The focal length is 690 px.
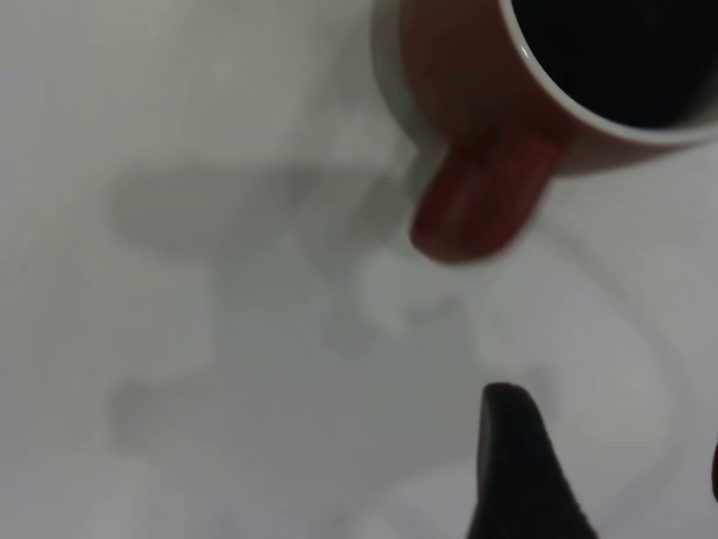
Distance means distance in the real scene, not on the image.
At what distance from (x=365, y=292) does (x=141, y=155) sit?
0.300 ft

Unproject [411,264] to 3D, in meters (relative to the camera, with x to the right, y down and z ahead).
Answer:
(0.016, -0.005, 0.254)

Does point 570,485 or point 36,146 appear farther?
point 36,146

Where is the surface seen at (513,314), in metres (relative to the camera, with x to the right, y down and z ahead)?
(0.056, 0.014, 0.261)

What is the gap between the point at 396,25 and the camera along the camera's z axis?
243mm

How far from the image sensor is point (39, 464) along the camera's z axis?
0.803 ft

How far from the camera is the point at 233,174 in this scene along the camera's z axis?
0.796 ft

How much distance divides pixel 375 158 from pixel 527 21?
6.9 cm

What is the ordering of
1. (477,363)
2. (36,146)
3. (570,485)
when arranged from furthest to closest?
(477,363), (36,146), (570,485)

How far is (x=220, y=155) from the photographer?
0.241 meters

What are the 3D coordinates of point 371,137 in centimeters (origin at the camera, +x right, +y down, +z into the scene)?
(0.2, -5.0, 24.7)

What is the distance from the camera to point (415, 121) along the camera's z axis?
0.248 metres

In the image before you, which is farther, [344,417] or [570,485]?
[344,417]

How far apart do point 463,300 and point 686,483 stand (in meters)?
0.117

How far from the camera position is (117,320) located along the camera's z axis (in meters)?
0.243

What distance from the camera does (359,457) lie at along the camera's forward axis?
25.9 cm

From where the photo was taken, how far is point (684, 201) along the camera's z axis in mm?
264

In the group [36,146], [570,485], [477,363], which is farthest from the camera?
[477,363]

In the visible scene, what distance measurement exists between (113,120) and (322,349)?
0.108 meters

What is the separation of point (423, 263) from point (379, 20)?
8.7 centimetres

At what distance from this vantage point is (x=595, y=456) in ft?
0.890

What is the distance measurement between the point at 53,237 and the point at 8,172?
0.085 feet

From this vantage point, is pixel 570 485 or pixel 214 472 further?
pixel 214 472
